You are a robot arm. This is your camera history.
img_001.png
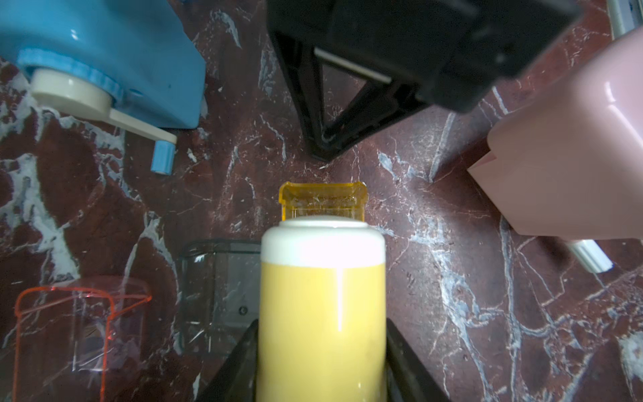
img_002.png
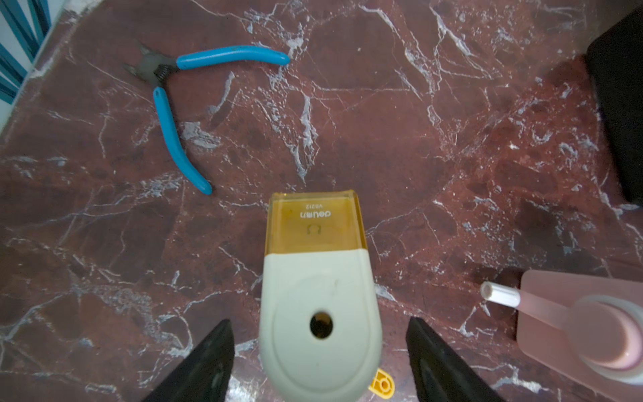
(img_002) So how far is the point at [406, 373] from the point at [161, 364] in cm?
They're about 16.5 centimeters apart.
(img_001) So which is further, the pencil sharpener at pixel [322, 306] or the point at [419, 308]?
The point at [419, 308] is further away.
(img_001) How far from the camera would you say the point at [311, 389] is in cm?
Somewhere near 6.5 centimeters.
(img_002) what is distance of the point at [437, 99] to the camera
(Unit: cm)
Roughly 19.2 centimeters.
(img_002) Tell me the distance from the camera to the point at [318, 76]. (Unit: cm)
It's 18.9 centimeters away.
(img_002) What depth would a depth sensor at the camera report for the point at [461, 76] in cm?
About 19.6 centimeters from the camera.
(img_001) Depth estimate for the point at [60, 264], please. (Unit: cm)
Its depth is about 15.7 centimeters.
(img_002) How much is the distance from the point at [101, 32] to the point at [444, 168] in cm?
Straight line: 30.1 centimeters.
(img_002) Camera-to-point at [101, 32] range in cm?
The camera is 18.6 centimeters from the point at [101, 32].
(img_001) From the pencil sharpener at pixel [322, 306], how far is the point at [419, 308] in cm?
Looks like 10.7 centimeters.
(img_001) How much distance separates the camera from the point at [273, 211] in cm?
Estimated at 15.7 centimeters.
